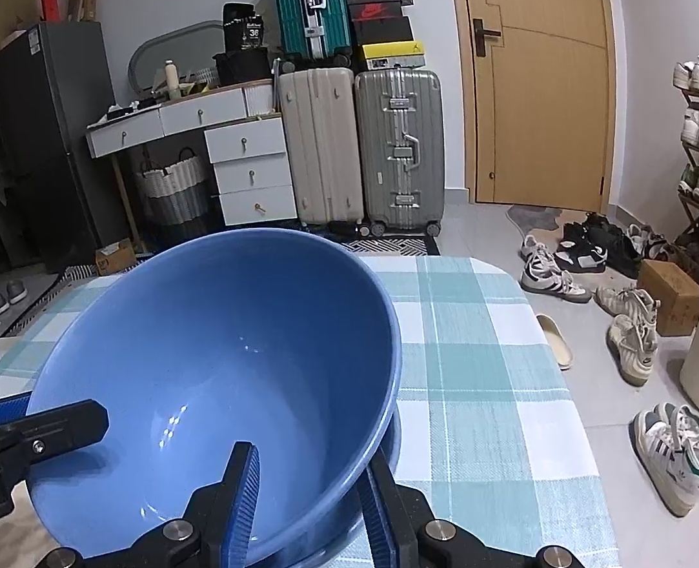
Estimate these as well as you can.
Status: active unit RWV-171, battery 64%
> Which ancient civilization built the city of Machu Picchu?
Machu Picchu was built by the Inca.
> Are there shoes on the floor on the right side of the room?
Yes, several shoes.
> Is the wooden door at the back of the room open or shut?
The wooden door is shut.
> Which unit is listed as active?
The active unit is RWV-171.
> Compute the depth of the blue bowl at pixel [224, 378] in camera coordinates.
It's roughly 19.8 centimeters from the lens.
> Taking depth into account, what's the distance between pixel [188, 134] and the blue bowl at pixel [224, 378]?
210.3 centimeters
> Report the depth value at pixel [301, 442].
Close to 16.6 centimeters.
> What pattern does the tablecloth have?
The tablecloth has a checked pattern in white and blue-green.
